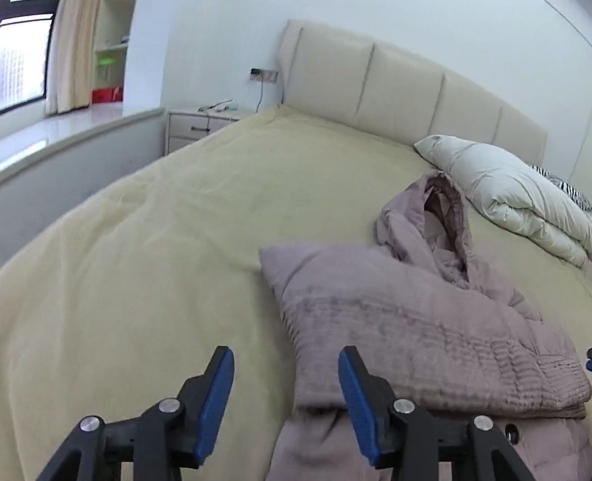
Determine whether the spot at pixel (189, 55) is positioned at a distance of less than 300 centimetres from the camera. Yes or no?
yes

